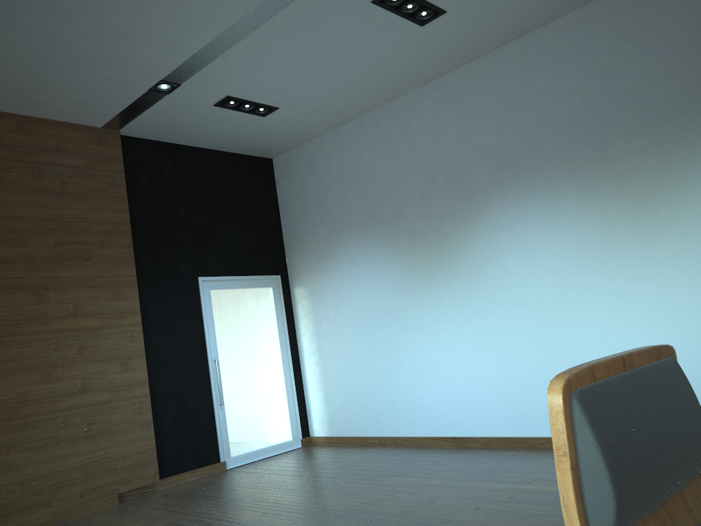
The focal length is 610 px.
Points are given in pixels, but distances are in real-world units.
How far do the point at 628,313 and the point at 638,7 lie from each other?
8.00 feet

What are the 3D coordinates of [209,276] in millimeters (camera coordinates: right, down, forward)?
(-1613, -168, 6954)

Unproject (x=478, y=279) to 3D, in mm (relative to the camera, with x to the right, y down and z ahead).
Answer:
(1250, -110, 5907)

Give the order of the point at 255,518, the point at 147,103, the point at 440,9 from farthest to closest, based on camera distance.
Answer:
the point at 147,103 > the point at 440,9 > the point at 255,518

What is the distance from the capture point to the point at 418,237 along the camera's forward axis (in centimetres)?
638

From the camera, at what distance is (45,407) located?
5373 millimetres

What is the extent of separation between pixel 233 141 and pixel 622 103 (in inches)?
165

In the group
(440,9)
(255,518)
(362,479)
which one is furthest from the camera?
(362,479)

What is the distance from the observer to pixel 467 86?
5.92 metres

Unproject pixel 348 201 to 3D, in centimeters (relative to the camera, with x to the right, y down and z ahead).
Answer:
(-2, -105, 705)

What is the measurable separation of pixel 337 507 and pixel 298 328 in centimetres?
345

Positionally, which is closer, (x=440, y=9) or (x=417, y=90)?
(x=440, y=9)

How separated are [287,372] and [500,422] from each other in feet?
9.29

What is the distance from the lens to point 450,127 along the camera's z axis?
6.06 metres

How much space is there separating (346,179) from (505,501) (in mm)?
4186

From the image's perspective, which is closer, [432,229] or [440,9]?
[440,9]

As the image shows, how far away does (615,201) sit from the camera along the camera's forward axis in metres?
5.00

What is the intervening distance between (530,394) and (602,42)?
3.09 meters

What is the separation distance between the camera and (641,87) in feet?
15.9

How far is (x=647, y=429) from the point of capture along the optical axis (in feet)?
2.57

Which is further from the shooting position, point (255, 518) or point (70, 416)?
point (70, 416)

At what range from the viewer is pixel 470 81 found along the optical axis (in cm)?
589

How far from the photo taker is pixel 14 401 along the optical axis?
205 inches
